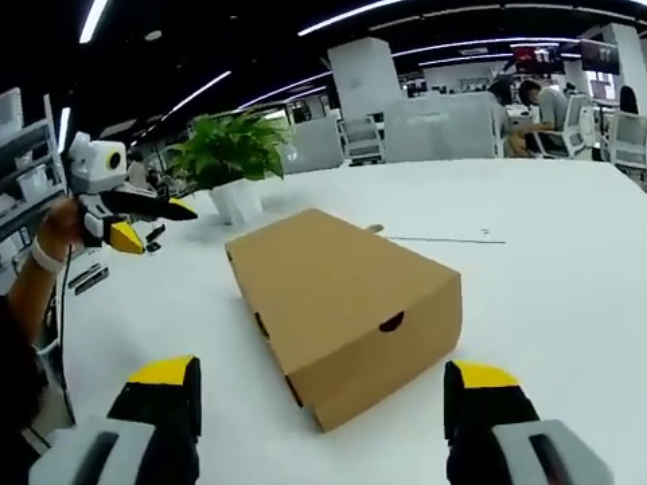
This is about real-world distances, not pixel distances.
A straight line from pixel (94, 387) to pixel (131, 296) would be 29.7 centimeters long.
Measured in 3D, the distance from pixel (256, 163) to pixel (295, 402) is 66.4 centimeters.
Given pixel (412, 315) and pixel (486, 215), the farther one from the lens is pixel (486, 215).
Relative to the camera, pixel (131, 296) sits at a depth of 53.7 centimeters.
Weighing pixel (144, 319) against pixel (256, 163) for camera distance, the nearer is pixel (144, 319).
The picture puts pixel (94, 387) at a depth of 27.6 centimeters.
The actual distance between pixel (144, 319) and pixel (412, 315) is close to 47.0 centimeters.
The z-distance from the camera to pixel (295, 402) is 24.1 centimeters.
